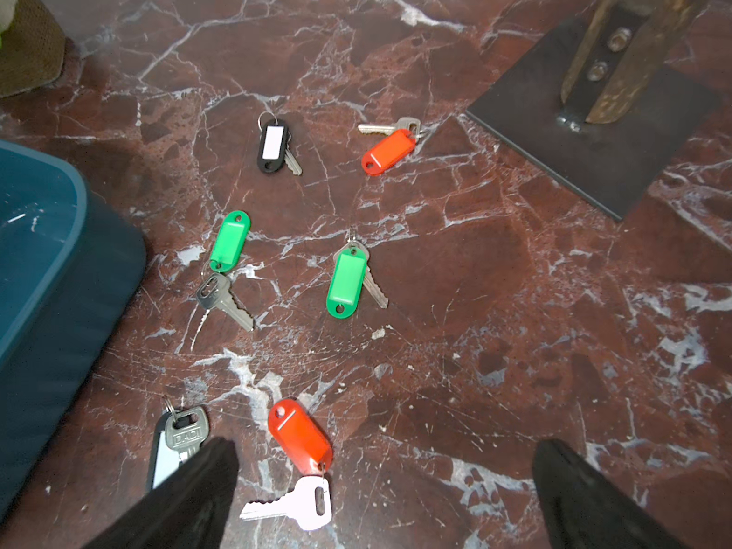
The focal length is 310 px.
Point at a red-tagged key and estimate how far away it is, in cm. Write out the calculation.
Pixel: (302, 441)
Opposite edges: (275, 404), (325, 470)
Size in the image = sqrt((325 - 275)**2 + (470 - 404)**2) = 83 px
Physical size ~ 4.9 cm
Depth = focal length * physical size / size in the image = 310 * 4.9 / 83 = 18.3 cm
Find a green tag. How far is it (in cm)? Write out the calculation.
Pixel: (237, 223)
Opposite edges: (218, 272), (241, 211)
Size in the image = sqrt((241 - 218)**2 + (272 - 211)**2) = 65 px
Physical size ~ 4.8 cm
Depth = focal length * physical size / size in the image = 310 * 4.8 / 65 = 22.9 cm
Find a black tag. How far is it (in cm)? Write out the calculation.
Pixel: (274, 135)
Opposite edges: (268, 173), (278, 119)
Size in the image = sqrt((278 - 268)**2 + (173 - 119)**2) = 55 px
Physical size ~ 4.7 cm
Depth = focal length * physical size / size in the image = 310 * 4.7 / 55 = 26.5 cm
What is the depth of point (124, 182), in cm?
27.0
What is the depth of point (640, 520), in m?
0.062
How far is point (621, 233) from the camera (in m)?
0.223
